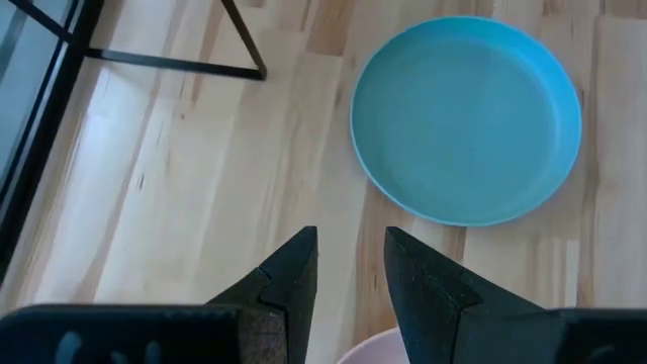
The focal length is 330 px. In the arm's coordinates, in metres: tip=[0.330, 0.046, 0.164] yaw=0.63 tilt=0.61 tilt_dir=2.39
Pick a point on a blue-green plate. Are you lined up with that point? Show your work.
Blue-green plate: at (465, 119)
Spot straight below the gripper: (365, 257)
Gap right in the picture ≈ 0.093 m
Gap up in the picture ≈ 0.120 m
Picture right, in the arm's axes = (cos(yaw), sin(yaw)) = (cos(0.63), sin(0.63)) = (0.808, 0.589)
Picture up, in the arm's axes = (-sin(yaw), cos(yaw)) = (-0.589, 0.808)
Move = gap right * picture right + gap up * picture up = 0.093 * (0.808, 0.589) + 0.120 * (-0.589, 0.808) = (0.004, 0.152) m
Target = tip + move = (0.330, 0.046) + (0.004, 0.152) = (0.334, 0.198) m
Distance to move = sqrt(0.004^2 + 0.152^2) = 0.152 m
Lined up (within 0.02 m)? 0.152 >= 0.02, so no
